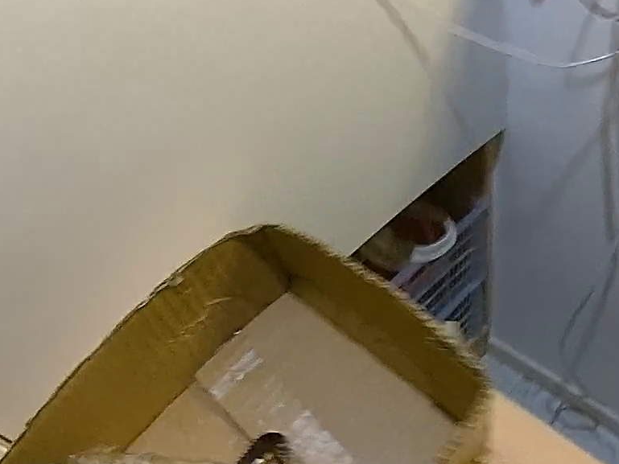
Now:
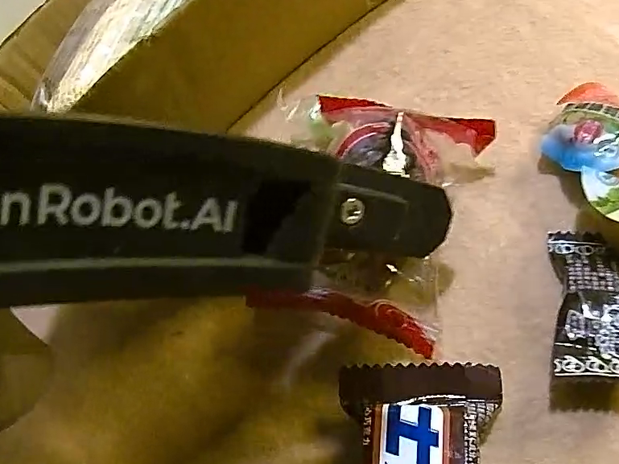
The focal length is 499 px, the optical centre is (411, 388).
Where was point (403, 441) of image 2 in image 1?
out of view
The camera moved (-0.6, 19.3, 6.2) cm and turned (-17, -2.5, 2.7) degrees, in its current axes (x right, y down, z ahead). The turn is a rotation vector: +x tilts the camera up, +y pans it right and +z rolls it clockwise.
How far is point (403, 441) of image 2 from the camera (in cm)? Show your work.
In image 1: out of view, so can't triangulate
Depth ~ 11.0 cm
